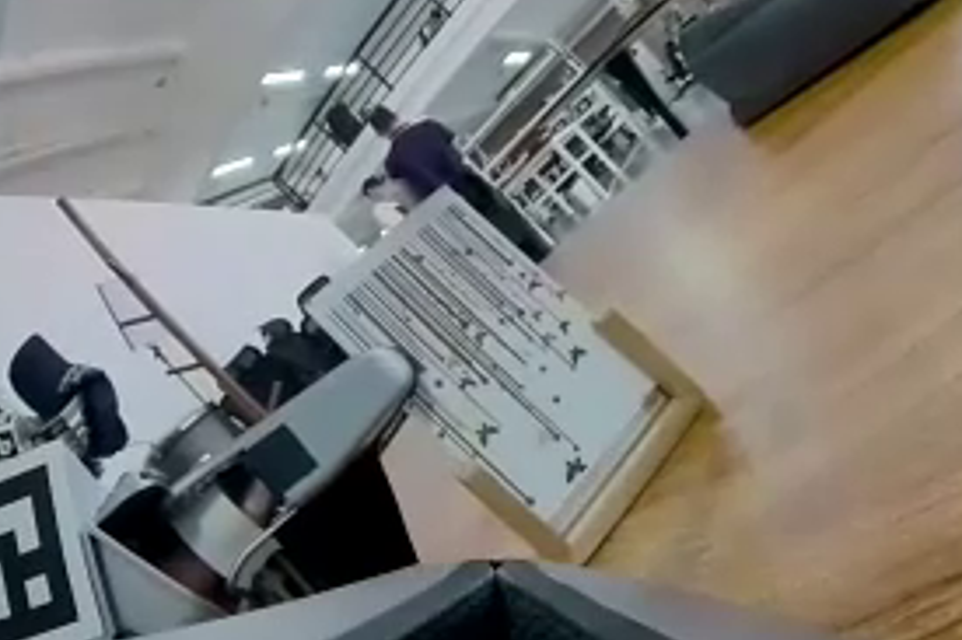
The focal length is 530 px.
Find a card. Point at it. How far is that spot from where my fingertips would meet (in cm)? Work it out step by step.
Where the fingertips would meet: at (464, 541), depth ≈ 10.7 cm
Card: at (505, 344), depth ≈ 22.7 cm
Forward = object depth - fingertip depth = 22.7 - 10.7 = 12.0 cm
Right of the fingertips ≈ 1.1 cm
Down from the fingertips ≈ -3.1 cm
Straight-line distance = √(forward² + right² + down²) = √(12.0² + 1.1² + (-3.1)²) = 12.4 cm
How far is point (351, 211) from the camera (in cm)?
608.9
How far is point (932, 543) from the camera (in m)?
0.102
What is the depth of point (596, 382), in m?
0.227
